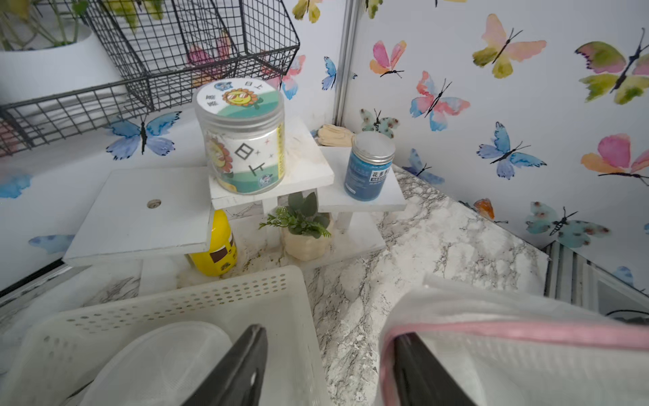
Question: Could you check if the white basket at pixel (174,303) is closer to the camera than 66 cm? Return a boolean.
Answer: True

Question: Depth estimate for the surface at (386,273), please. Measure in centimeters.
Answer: 47.4

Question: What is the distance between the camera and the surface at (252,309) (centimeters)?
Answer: 39.2

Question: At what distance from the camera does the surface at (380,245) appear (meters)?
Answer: 0.496

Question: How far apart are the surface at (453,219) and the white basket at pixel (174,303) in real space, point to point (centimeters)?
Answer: 61.8

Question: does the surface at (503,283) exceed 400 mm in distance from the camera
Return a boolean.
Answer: True

